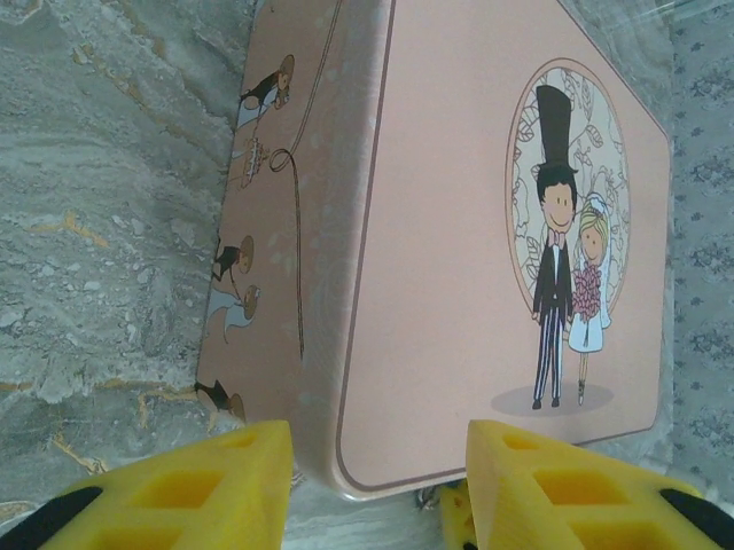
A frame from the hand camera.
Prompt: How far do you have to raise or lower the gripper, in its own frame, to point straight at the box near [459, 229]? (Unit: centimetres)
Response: Up 2.7cm.

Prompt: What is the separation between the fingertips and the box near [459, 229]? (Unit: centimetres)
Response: 6.6cm.

